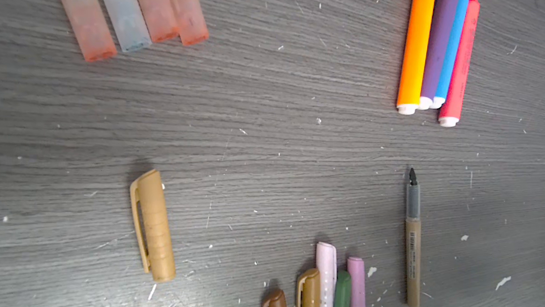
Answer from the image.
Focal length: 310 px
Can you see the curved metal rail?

no

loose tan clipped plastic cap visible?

yes

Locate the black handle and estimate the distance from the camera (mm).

not in the image

